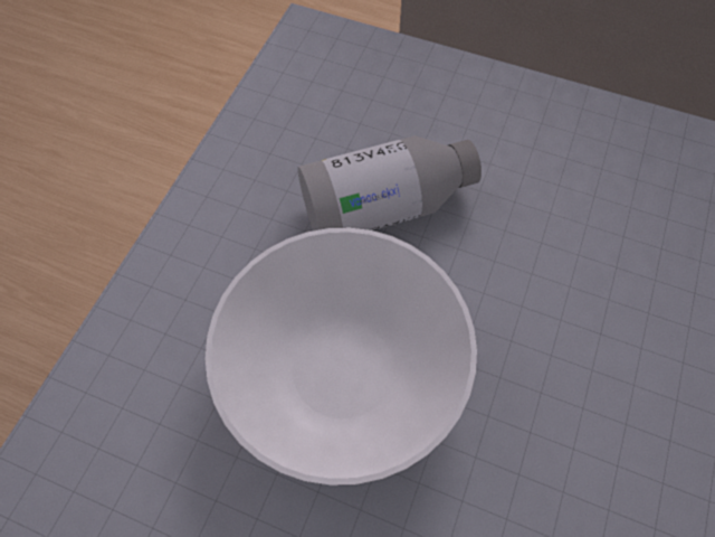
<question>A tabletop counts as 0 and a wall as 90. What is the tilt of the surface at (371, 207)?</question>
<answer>About 58 degrees.</answer>
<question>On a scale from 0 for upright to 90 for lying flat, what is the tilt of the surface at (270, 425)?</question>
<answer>About 42 degrees.</answer>
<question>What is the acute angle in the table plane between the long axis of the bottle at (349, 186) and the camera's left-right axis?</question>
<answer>About 18 degrees.</answer>
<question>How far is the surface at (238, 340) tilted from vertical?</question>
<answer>About 34 degrees.</answer>
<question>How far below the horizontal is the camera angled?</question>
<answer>About 62 degrees.</answer>
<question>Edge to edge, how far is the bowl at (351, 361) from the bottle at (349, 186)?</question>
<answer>About 1 cm.</answer>
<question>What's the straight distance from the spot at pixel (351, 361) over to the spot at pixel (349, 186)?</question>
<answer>About 11 cm.</answer>
